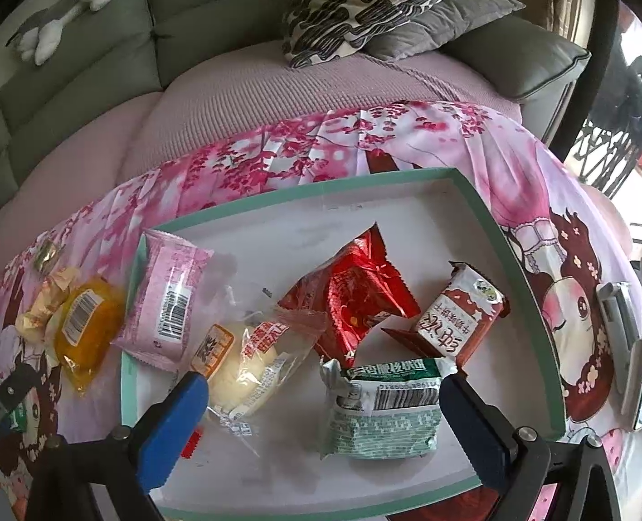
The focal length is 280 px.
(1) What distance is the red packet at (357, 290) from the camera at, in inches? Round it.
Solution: 6
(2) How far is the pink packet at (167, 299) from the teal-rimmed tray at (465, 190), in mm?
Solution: 250
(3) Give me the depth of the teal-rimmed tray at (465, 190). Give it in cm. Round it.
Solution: 21
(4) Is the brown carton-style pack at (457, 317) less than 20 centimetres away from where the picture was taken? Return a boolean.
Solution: True
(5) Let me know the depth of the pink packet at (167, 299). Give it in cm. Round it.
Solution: 17
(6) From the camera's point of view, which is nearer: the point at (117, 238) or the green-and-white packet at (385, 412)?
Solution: green-and-white packet at (385, 412)
